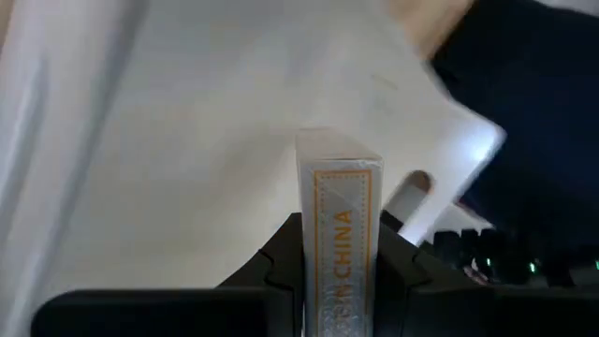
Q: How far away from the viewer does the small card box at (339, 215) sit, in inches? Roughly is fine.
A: It's 3 in away.
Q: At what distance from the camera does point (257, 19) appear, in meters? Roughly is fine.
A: Point (257, 19) sits about 0.12 m away.
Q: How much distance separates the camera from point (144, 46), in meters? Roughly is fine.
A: Roughly 0.10 m from the viewpoint.
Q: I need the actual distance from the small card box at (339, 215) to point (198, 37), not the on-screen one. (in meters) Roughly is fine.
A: Just about 0.08 m.
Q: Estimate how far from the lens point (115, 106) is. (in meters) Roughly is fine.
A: 0.10 m from the camera.
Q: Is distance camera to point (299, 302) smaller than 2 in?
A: no
